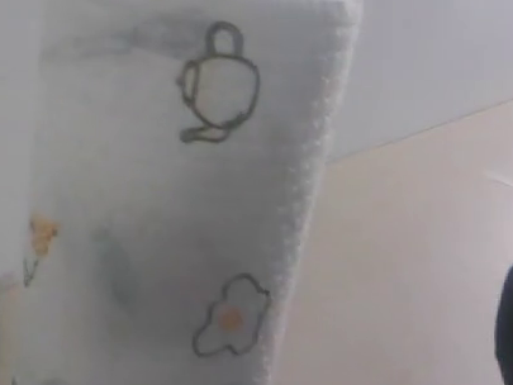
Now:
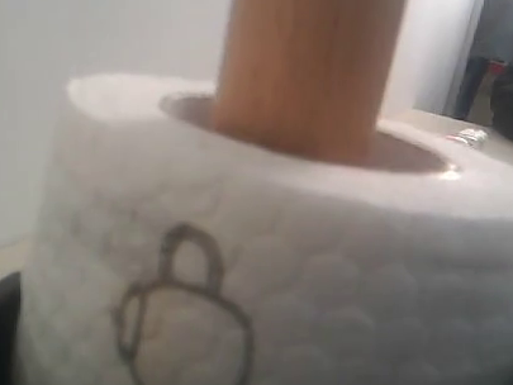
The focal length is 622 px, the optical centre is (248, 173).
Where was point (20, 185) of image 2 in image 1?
[331, 126]
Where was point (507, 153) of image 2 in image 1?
out of view
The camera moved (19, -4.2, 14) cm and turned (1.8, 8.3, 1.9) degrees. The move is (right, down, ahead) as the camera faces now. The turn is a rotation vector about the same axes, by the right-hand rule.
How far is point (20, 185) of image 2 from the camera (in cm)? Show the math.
Match in image 1: (331, 126)
Lens distortion: small
Without the rotation = (331, 126) rotated by (-1.8, -8.3, -1.9) degrees = (239, 145)
Parallax in x = 239 − 20 = 219 px
Pixels from centre = 239 − 248 = -9 px
Depth = (focal length × move right − pixels from centre × move ahead) / parallax = (622 × 19 − (-9) × 14) / 219 = (11818 − (-126)) / 219 = 11944 / 219 = 54.5 cm
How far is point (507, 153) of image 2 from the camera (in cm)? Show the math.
Match in image 1: out of view, so can't triangulate
Estimated depth ≈ 128.6 cm
